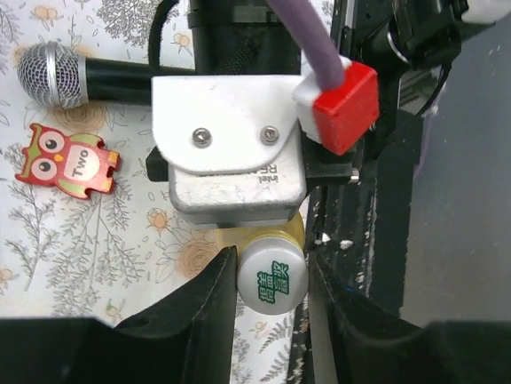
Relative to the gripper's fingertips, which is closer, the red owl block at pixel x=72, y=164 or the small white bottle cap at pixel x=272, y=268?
small white bottle cap
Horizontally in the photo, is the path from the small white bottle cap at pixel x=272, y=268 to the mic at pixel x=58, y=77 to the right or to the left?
left
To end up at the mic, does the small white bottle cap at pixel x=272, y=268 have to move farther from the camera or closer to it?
farther
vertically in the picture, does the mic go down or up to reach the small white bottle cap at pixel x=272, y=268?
down
